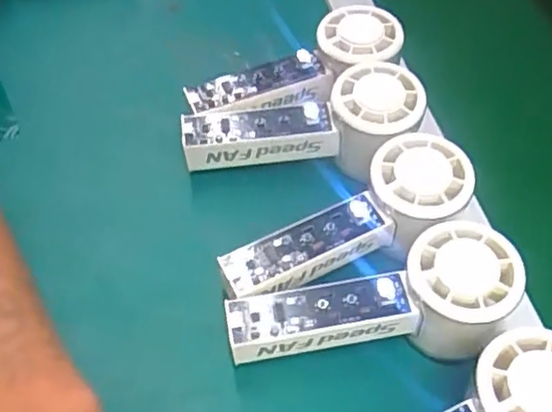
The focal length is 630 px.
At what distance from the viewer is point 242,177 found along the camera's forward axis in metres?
0.41

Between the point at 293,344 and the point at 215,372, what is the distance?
0.05 meters

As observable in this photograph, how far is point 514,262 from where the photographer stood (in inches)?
12.50

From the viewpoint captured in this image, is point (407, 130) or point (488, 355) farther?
point (407, 130)

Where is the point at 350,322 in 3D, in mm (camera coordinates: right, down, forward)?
(38, 58, 316)

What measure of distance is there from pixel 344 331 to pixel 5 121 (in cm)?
26.8

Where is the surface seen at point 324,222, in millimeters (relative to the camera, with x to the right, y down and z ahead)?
(27, 9, 352)

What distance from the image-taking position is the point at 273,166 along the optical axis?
1.350 ft

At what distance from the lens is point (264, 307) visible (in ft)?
1.05

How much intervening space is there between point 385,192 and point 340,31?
13.3 cm

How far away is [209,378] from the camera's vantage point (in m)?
0.33

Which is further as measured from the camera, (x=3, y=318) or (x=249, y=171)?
(x=249, y=171)

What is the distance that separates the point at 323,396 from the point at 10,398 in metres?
0.15

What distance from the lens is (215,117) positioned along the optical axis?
0.40 meters

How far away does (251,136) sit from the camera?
39.4 cm

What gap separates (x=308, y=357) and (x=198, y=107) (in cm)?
17.1

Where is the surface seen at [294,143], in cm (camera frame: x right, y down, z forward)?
(1.2, -3.9, 39.0)

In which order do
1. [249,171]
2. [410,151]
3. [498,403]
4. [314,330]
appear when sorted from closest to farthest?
[498,403], [314,330], [410,151], [249,171]

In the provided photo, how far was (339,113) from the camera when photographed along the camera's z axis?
1.275 ft

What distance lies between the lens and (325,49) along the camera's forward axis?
419 millimetres

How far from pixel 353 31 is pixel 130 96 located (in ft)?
0.52

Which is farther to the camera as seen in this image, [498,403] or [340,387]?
[340,387]

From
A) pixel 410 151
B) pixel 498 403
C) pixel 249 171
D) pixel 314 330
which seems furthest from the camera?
pixel 249 171
